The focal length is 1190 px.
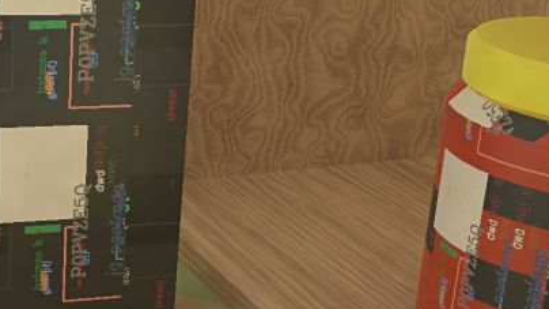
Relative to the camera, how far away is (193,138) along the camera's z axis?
48.3 centimetres

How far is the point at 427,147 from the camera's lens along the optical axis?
544 mm

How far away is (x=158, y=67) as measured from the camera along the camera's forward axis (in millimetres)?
349

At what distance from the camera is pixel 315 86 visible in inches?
19.84

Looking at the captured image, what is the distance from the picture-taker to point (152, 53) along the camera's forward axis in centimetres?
34.7

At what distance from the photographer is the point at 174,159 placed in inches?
14.20

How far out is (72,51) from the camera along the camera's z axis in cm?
33.7
